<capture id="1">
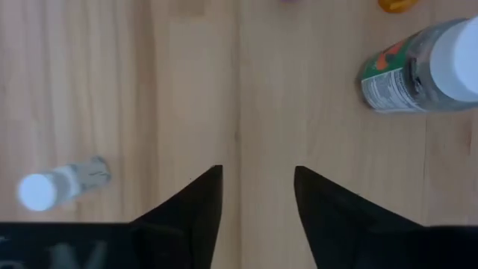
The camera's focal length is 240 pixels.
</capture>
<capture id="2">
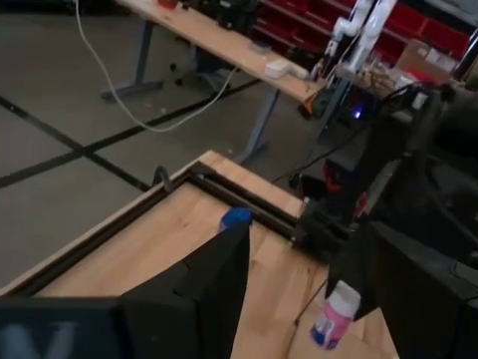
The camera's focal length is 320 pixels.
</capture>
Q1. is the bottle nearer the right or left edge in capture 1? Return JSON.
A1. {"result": "right"}

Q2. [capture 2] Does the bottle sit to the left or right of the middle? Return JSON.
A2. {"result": "right"}

